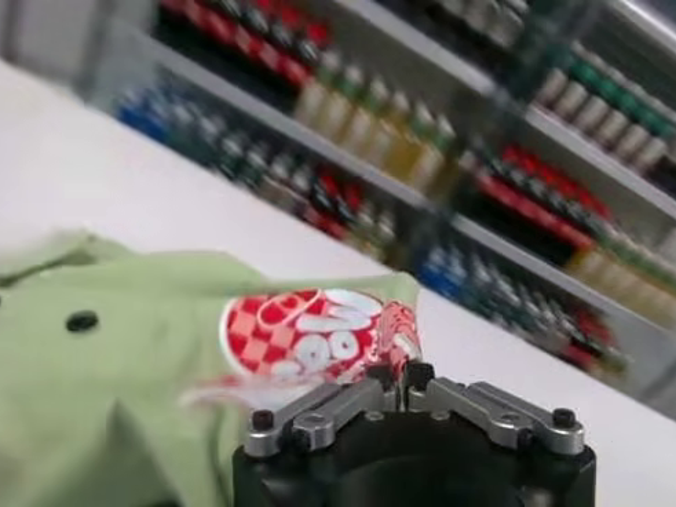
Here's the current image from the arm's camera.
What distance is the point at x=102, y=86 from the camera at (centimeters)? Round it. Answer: Estimated at 126 cm.
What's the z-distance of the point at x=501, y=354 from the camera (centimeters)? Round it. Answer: 59 cm or so.
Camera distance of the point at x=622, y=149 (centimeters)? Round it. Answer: Estimated at 125 cm.
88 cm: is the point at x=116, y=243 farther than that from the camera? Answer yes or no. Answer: No
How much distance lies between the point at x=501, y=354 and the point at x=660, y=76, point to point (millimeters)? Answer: Somewhere around 1287 mm.
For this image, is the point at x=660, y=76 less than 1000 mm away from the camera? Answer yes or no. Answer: No
